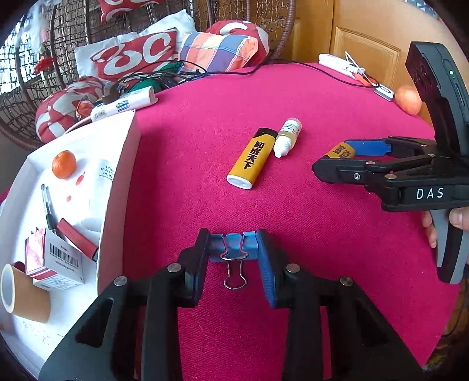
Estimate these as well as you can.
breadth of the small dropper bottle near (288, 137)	2.1 centimetres
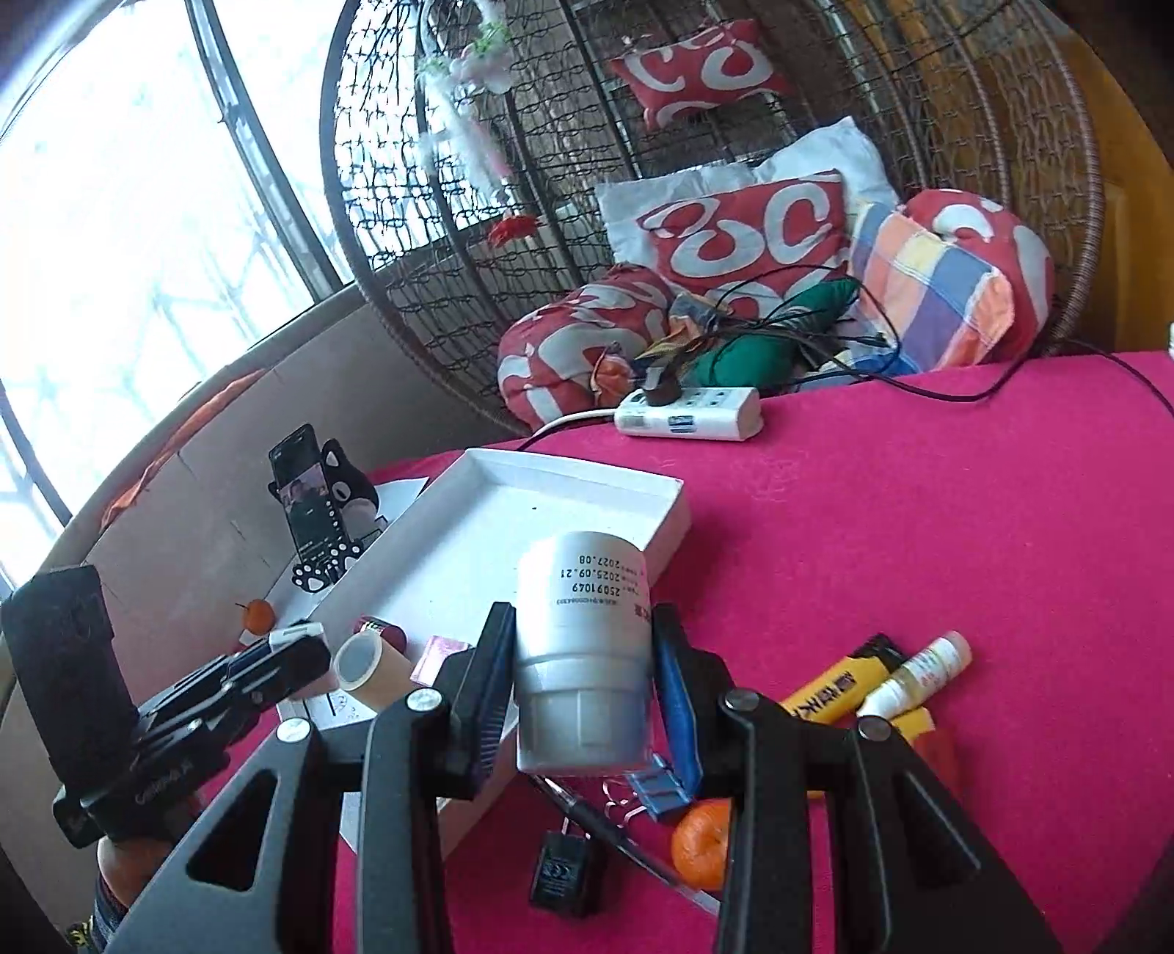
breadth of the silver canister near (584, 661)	3.2 centimetres
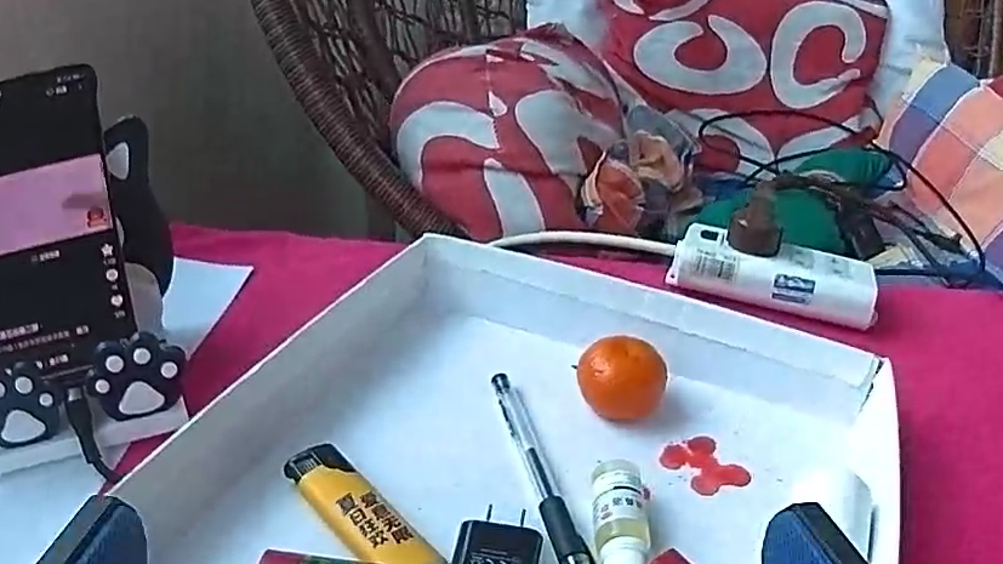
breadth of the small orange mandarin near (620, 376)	4.2 centimetres
